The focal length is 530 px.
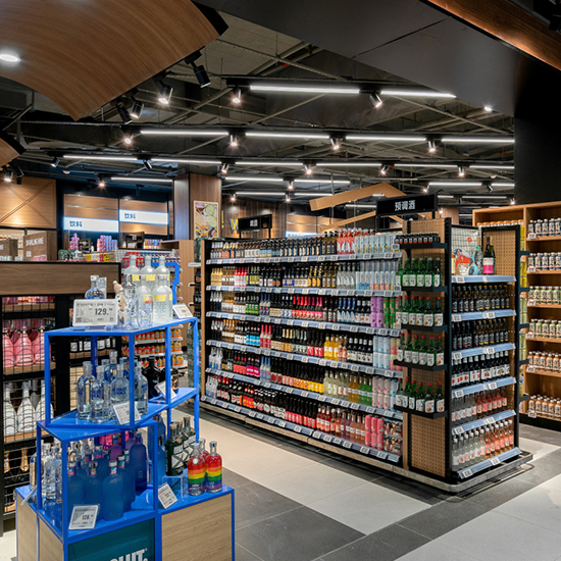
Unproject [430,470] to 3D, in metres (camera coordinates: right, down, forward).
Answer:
(1.27, 1.61, 4.66)

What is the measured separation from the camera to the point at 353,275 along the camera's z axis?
210 inches

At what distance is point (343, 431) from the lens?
5377 millimetres

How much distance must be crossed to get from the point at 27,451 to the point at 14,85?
7.09 metres

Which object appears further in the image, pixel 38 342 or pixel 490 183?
pixel 490 183

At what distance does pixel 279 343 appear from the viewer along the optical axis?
611 cm

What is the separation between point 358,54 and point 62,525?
446cm

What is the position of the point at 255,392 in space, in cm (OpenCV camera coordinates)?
(-31, 135, 653)

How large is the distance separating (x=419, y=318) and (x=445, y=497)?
1453 millimetres

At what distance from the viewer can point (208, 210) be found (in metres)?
13.3

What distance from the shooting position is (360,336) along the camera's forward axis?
5.42m

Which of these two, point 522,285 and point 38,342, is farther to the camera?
point 522,285

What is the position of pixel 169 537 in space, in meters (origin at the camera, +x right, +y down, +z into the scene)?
(-0.62, 1.43, 3.00)

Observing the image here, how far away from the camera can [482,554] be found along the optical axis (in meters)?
3.56

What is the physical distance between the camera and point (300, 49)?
25.3ft

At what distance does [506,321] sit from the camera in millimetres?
5179

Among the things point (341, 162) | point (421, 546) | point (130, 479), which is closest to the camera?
point (130, 479)

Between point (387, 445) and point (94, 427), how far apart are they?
305 centimetres

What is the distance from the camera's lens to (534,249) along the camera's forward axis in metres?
7.04

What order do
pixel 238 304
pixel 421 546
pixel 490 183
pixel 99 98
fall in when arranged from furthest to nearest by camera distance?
pixel 490 183
pixel 238 304
pixel 99 98
pixel 421 546

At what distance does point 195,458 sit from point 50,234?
2.86m

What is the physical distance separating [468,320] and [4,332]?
12.3ft

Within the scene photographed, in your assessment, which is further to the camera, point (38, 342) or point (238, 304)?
point (238, 304)
